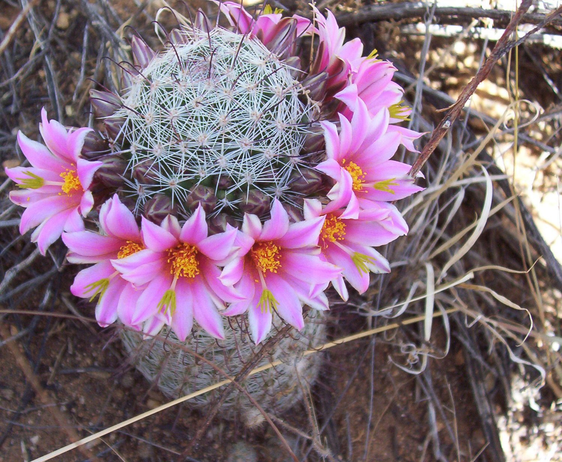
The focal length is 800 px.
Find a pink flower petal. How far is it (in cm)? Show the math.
Location: (206, 311)
Edge pixels: (194, 281), (218, 338)
Size in the image = sqrt((218 - 194)^2 + (338 - 281)^2) = 62 px
Actual size ≈ 1.4 cm
Distance from the camera = focal length * actual size / size in the image = 800 * 1.4 / 62 = 18.1 cm
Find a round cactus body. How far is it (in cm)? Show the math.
Location: (231, 361)
Edge pixels: (131, 361), (318, 369)
Size in the image = sqrt((318 - 131)^2 + (369 - 361)^2) = 187 px
Actual size ≈ 5.4 cm
Distance from the camera = focal length * actual size / size in the image = 800 * 5.4 / 187 = 23.1 cm
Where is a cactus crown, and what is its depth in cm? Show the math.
Location: (213, 120)
Edge pixels: (115, 137), (308, 105)
Size in the image = sqrt((308 - 115)^2 + (137 - 105)^2) = 196 px
Actual size ≈ 4.5 cm
Distance from the camera = focal length * actual size / size in the image = 800 * 4.5 / 196 = 18.4 cm
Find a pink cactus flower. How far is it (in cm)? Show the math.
Location: (278, 270)
Edge pixels: (260, 341), (286, 212)
Size in the image = sqrt((286 - 260)^2 + (341 - 212)^2) = 132 px
Actual size ≈ 3.0 cm
Distance from the camera = focal length * actual size / size in the image = 800 * 3.0 / 132 = 18.2 cm
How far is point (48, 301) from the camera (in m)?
0.27
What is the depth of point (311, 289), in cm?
17.9
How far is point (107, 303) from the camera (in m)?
0.18
